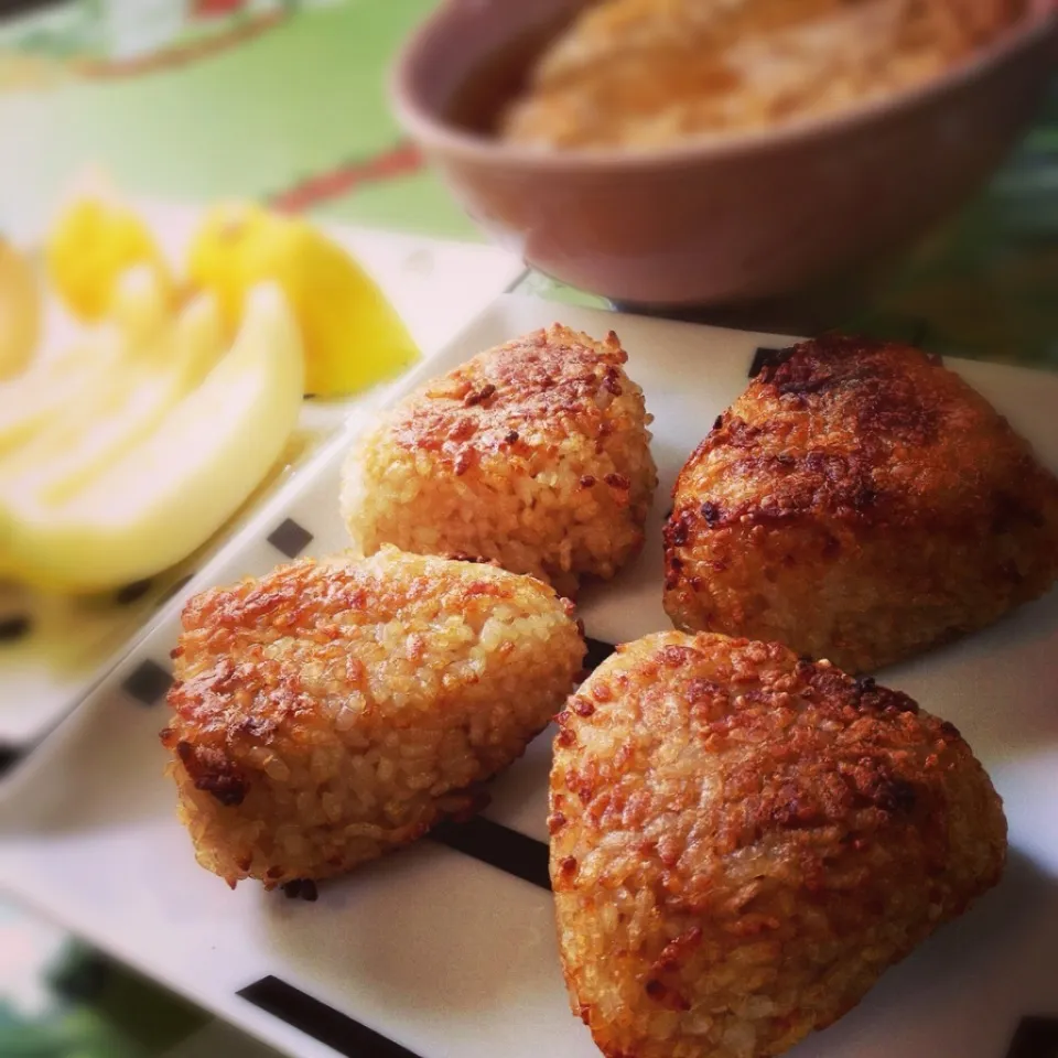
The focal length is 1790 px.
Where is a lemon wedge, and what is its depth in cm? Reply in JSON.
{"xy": [311, 292], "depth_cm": 42.0}
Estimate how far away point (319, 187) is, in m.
0.379
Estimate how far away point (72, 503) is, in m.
0.401
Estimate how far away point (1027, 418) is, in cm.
46.6
